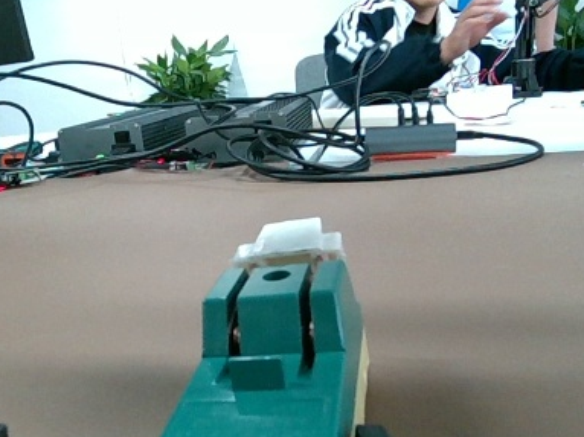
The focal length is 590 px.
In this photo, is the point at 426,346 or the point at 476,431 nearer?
the point at 476,431

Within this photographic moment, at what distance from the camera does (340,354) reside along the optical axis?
6.46 inches

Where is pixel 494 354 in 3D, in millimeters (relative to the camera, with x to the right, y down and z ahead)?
(75, 51, 228)

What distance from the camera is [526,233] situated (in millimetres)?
359

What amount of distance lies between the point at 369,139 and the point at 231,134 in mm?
153

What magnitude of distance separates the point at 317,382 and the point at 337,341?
0.053 feet

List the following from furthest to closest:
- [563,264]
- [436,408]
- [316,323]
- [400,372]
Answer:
[563,264] > [400,372] > [436,408] > [316,323]

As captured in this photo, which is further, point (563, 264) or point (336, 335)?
point (563, 264)

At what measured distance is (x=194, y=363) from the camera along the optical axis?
9.24 inches

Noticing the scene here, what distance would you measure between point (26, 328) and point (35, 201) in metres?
0.325

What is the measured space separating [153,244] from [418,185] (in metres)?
0.228

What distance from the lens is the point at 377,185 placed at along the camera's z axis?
1.691 feet

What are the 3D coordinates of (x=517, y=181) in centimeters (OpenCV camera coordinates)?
(17.5, -2.8, 48.5)

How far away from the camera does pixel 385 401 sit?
0.663 feet

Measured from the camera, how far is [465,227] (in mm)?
382

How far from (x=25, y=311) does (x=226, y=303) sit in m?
0.179

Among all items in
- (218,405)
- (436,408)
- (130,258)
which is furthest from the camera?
(130,258)

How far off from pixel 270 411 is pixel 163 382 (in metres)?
0.092

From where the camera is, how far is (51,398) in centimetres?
21.4

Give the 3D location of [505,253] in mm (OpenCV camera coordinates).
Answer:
(114, 19, 331)

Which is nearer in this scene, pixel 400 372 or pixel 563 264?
pixel 400 372

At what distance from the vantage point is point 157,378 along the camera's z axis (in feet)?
0.739

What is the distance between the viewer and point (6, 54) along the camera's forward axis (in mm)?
795
